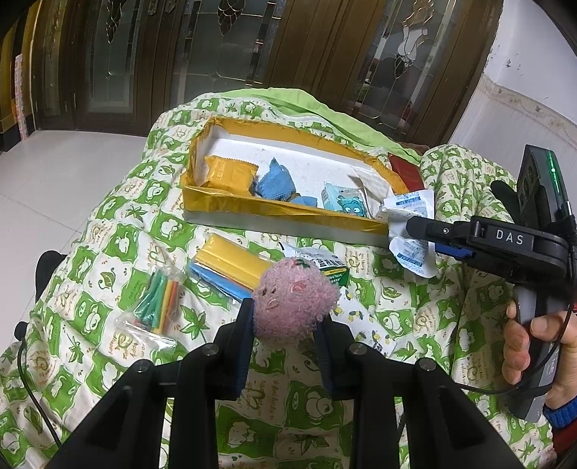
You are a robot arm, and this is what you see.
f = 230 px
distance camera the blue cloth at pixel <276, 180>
238 mm

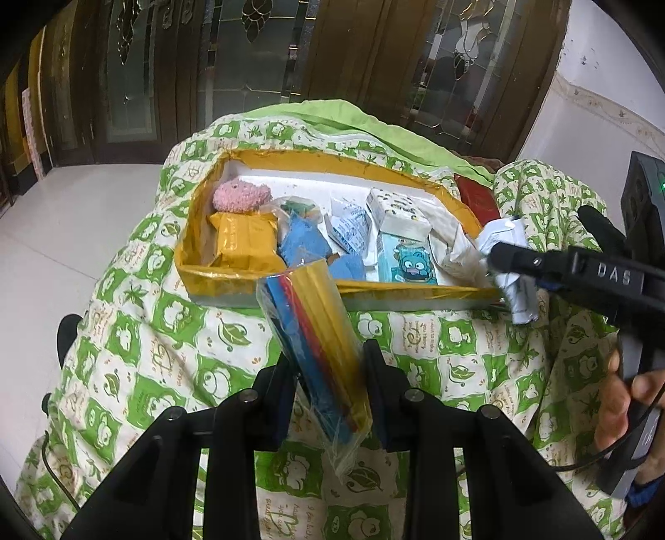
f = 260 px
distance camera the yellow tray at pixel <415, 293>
185 mm

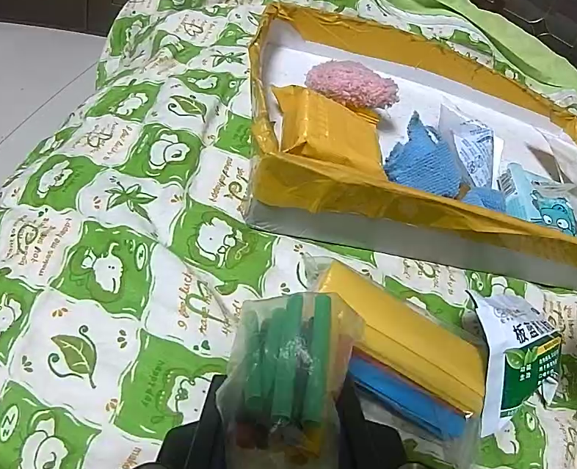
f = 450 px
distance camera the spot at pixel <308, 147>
205 mm

